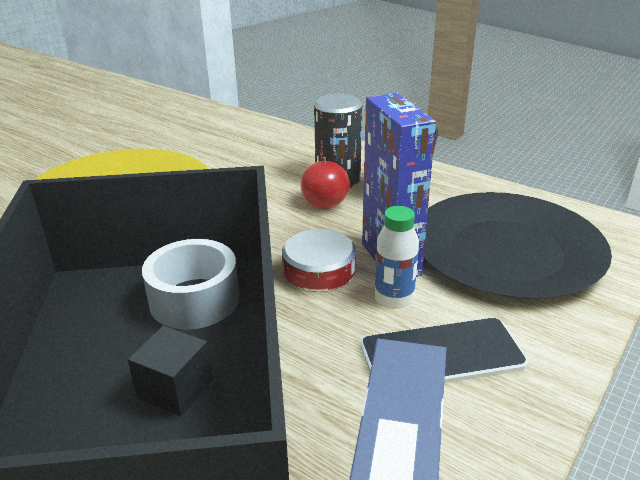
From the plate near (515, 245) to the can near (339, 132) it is 10.8 inches.
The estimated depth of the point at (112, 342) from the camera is 25.1 inches.
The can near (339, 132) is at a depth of 33.5 inches.
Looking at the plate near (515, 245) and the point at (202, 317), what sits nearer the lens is the point at (202, 317).
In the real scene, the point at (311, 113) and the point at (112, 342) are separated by 96.9 inches, point to point.
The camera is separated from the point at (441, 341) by 24.6 inches.
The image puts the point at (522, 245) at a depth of 30.4 inches.
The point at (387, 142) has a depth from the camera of 25.6 inches.
